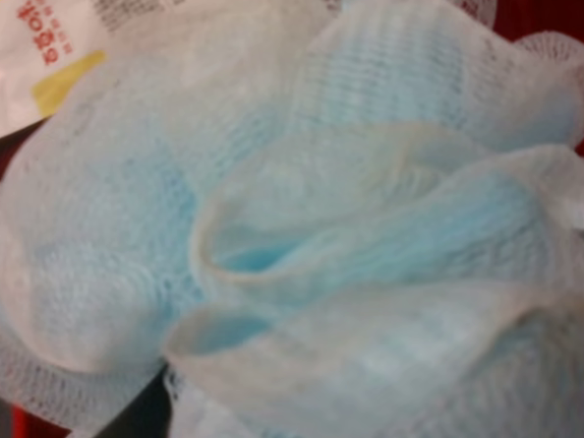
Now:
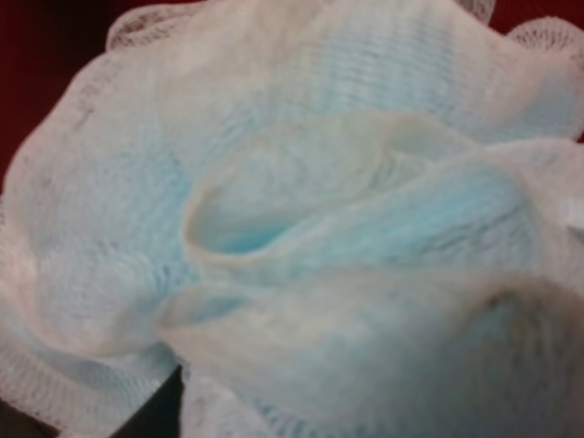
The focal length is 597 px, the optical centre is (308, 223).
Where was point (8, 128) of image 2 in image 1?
out of view
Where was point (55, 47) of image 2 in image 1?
out of view
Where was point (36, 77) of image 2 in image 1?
out of view
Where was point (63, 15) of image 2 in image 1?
out of view
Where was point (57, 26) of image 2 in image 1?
out of view
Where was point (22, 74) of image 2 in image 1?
out of view
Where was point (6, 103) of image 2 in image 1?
out of view
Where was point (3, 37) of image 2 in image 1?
out of view
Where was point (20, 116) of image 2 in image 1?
out of view
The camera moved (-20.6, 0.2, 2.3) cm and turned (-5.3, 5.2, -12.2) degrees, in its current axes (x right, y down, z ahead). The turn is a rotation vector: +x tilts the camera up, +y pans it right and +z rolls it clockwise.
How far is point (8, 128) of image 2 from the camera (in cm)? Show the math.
Match in image 1: out of view, so can't triangulate
Estimated depth ≈ 26.0 cm
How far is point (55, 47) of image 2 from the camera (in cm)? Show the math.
Match in image 1: out of view, so can't triangulate
Estimated depth ≈ 25.1 cm
